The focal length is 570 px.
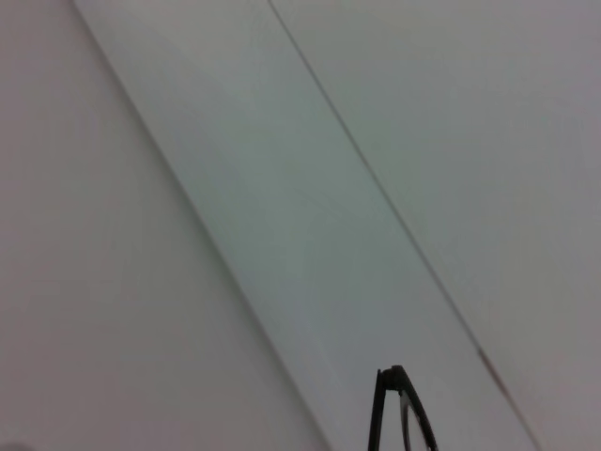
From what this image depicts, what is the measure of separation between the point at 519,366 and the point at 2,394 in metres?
0.450

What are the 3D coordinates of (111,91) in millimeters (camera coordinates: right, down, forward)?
(-209, -144, 612)

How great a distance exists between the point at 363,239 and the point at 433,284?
0.073 metres

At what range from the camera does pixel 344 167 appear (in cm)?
50.7

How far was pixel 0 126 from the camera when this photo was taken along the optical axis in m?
0.567

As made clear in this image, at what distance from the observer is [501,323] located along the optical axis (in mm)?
457

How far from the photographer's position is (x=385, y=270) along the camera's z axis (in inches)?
19.86

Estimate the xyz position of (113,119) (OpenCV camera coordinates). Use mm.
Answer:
(-206, -114, 609)

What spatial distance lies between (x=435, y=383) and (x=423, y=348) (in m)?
0.032

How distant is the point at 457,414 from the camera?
48.8 cm

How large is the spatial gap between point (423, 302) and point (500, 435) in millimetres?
122

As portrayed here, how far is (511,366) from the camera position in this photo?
0.459 metres

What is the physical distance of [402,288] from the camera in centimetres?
49.9

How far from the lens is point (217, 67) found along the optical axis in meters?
0.559

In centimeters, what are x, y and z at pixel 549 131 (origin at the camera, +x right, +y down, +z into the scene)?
(16.2, -6.4, 38.4)

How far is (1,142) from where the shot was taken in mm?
565
